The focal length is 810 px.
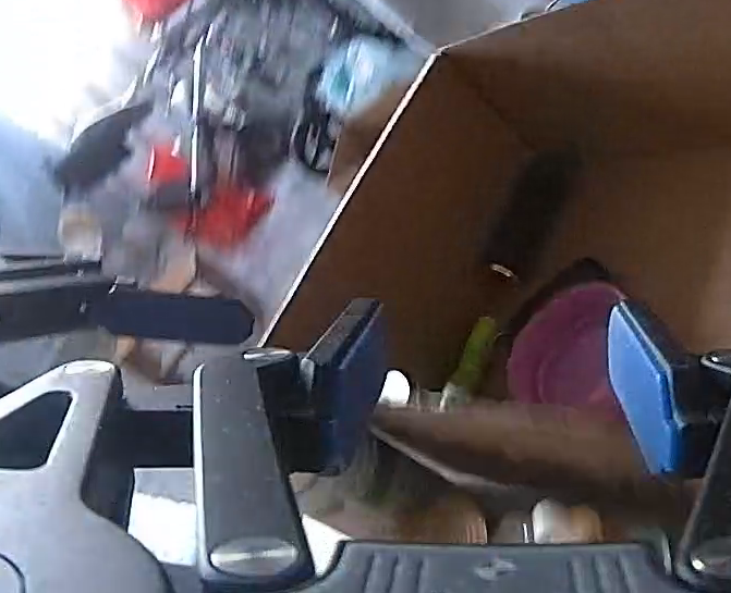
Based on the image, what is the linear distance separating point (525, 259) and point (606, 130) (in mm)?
94

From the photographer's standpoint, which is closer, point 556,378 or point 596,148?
point 556,378

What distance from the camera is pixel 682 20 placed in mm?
363

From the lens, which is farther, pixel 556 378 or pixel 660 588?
pixel 556 378

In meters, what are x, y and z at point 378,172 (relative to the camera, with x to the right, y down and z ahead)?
(0.007, -0.071, 0.462)

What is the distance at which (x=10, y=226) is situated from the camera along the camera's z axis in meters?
2.328

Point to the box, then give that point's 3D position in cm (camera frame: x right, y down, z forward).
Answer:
(703, 74), at (17.5, -11.3, 38.6)

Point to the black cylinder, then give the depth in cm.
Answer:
(534, 215), 50.2 cm

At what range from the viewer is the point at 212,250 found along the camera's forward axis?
231.9 cm

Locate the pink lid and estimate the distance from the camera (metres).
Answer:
(561, 357), 0.412 metres

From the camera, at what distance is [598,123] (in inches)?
18.34

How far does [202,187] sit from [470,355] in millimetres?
1449

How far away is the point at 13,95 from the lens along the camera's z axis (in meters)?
2.295

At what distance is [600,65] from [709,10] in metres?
0.083

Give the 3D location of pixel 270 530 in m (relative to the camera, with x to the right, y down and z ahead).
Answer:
(-0.008, 0.020, 0.068)

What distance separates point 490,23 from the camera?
157.5 centimetres

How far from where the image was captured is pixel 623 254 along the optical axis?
1.445 ft

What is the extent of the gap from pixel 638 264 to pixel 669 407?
0.351 m

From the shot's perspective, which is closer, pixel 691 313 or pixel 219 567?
pixel 219 567

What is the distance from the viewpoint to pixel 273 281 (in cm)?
190.9
